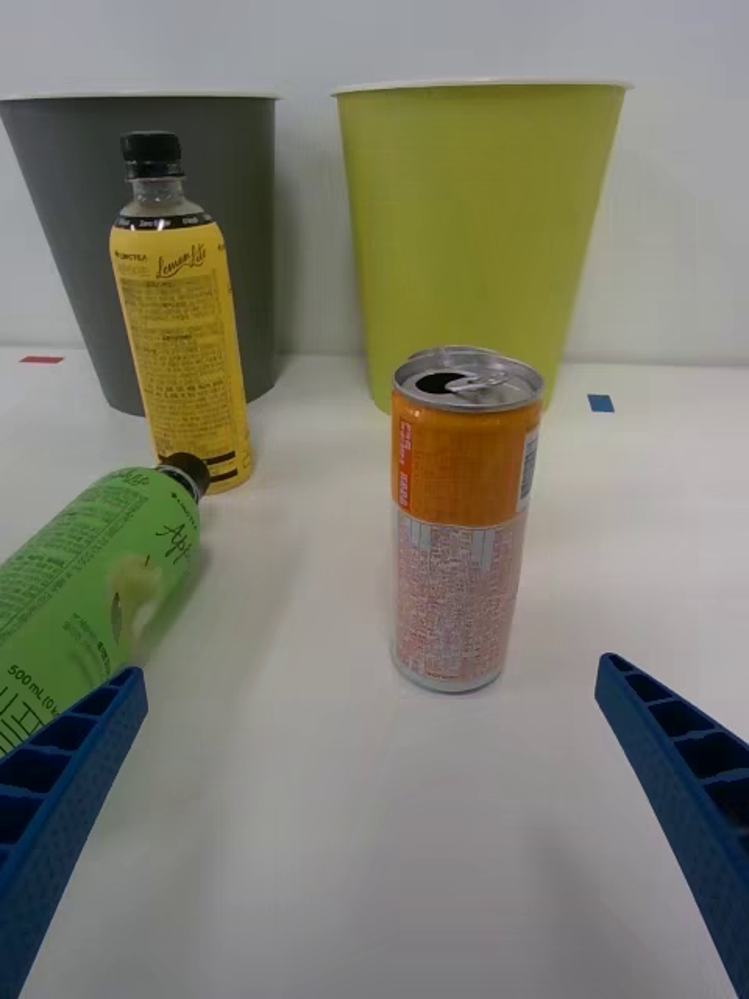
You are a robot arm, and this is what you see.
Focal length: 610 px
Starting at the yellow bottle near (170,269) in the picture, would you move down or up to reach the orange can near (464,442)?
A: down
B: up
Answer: A
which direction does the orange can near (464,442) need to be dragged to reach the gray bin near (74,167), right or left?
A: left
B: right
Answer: A
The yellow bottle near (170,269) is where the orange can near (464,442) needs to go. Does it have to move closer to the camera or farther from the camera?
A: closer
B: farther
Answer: B
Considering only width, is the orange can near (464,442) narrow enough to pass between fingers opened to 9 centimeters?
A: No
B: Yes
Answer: B
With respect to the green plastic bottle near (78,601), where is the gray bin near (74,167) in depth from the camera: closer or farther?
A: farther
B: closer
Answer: A
